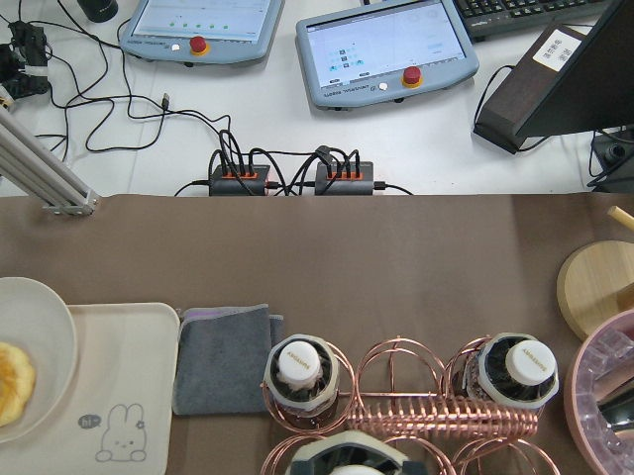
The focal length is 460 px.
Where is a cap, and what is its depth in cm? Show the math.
Location: (531, 363)
Edges: (510, 375), (550, 349)
Span in the image = sqrt((550 - 510)^2 + (375 - 349)^2) = 48 px
Actual span: about 3.8 cm
Distance = focal length * actual span / span in the image = 460 * 3.8 / 48 = 36.4 cm
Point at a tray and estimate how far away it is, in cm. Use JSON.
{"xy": [106, 427], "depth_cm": 53.6}
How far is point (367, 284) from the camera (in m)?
0.583
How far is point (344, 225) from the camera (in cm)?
61.6
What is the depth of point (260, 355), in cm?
54.7
